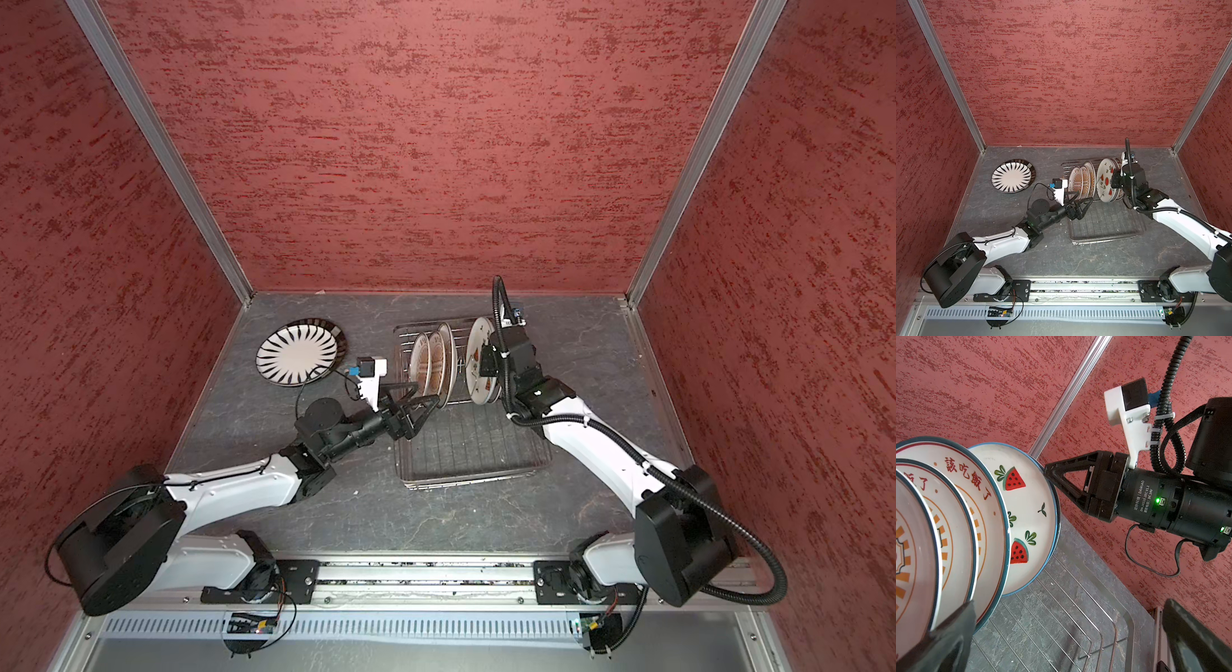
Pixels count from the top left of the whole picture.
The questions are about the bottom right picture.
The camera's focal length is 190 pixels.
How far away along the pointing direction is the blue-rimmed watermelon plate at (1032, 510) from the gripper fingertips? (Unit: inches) Something like 7.0 inches.
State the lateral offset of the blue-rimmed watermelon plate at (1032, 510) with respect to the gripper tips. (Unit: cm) Roughly 5.0 centimeters to the left for the blue-rimmed watermelon plate at (1032, 510).
